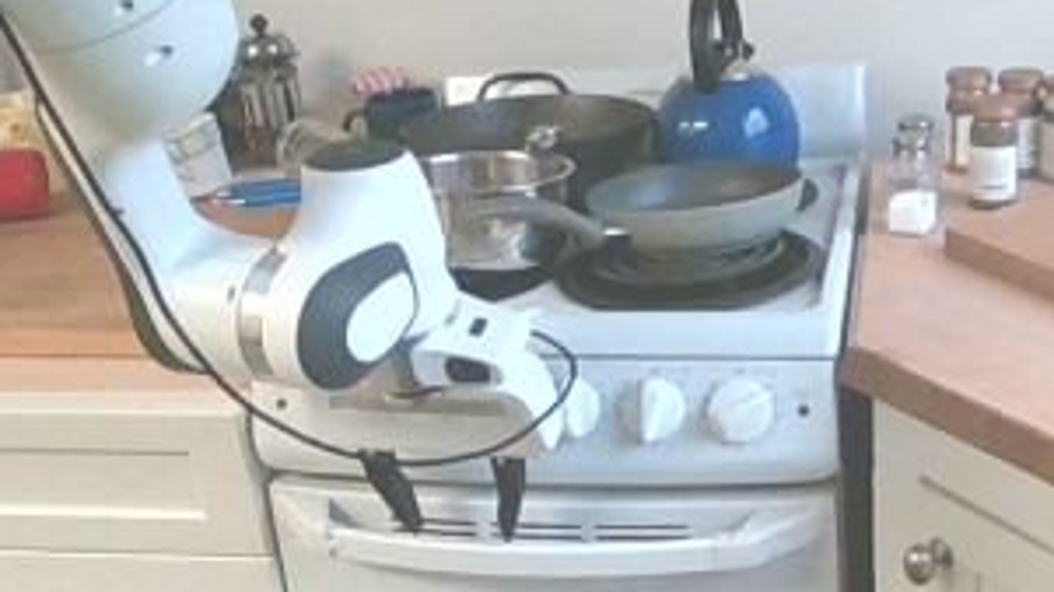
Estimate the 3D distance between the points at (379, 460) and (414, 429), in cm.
6.1
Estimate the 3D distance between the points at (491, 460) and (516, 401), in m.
0.082
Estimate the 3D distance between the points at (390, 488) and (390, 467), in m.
0.023
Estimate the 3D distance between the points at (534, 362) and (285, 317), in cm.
21.2
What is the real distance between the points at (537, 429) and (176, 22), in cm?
42.0
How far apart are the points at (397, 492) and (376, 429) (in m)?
0.072
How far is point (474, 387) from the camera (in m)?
0.985
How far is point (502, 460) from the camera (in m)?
1.044
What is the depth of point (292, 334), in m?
0.849
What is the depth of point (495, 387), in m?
0.981
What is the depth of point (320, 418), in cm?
105.7
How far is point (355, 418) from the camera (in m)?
1.048
